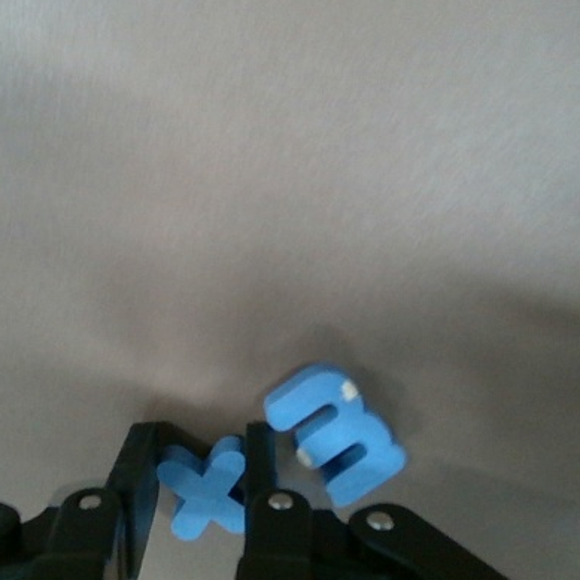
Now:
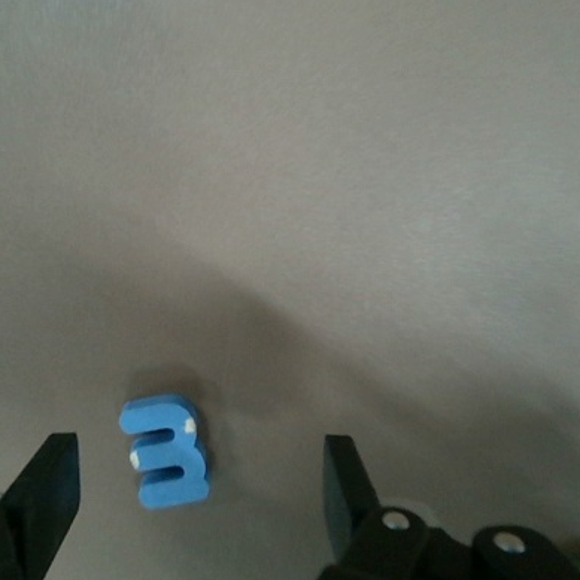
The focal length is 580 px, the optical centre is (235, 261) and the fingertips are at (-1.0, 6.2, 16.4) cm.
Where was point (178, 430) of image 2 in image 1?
[338, 401]
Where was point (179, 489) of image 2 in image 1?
[370, 469]
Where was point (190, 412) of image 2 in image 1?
[343, 374]
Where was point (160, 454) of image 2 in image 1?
[330, 438]
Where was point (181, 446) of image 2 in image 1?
[349, 418]
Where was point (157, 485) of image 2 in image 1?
[342, 476]
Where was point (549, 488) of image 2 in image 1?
out of view
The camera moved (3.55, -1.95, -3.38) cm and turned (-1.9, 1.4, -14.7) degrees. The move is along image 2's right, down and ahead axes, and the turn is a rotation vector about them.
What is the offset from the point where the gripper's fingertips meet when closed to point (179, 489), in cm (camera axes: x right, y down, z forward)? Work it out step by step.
Same point in image 1: (370, 469)
Lens distortion: small
Without the rotation = (370, 469) rotated by (1.9, -1.4, 14.7) degrees = (300, 472)
Disparity in x = 300 - 179 = 121 px
Pixels from centre = 300 - 235 = 65 px
Depth = (focal length * move right - pixels from centre * move ahead) / disparity = (580 * 3.55 - 65 * (-3.38)) / 121 = (2059 - (-219.7)) / 121 = 2278.7 / 121 = 18.8 cm
Right of the camera = (x - centre x) * depth / focal length = (179 - 235) * 18.8 / 580 = -1.8 cm
Down from the camera = (y - centre y) * depth / focal length = (489 - 261) * 18.8 / 580 = 7.4 cm
From the fingertips = (right, down, depth) - fingertips = (-1.8, 7.4, 18.8) - (-1.0, 6.2, 16.4) = (-0.8, 1.2, 2.4) cm
Between the fingers? no
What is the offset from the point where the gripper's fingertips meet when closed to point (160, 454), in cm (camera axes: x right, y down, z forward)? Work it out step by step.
Same point in image 1: (330, 438)
Lens distortion: small
Without the rotation = (330, 438) rotated by (1.9, -1.4, 14.7) degrees = (270, 433)
Disparity in x = 270 - 160 = 110 px
Pixels from centre = 270 - 235 = 35 px
Depth = (focal length * move right - pixels from centre * move ahead) / disparity = (580 * 3.55 - 35 * (-3.38)) / 110 = (2059 - (-118.3)) / 110 = 2177.3 / 110 = 19.8 cm
Right of the camera = (x - centre x) * depth / focal length = (160 - 235) * 19.8 / 580 = -2.6 cm
Down from the camera = (y - centre y) * depth / focal length = (454 - 261) * 19.8 / 580 = 6.6 cm
From the fingertips = (right, down, depth) - fingertips = (-2.6, 6.6, 19.8) - (-1.0, 6.2, 16.4) = (-1.6, 0.4, 3.4) cm
Between the fingers? no
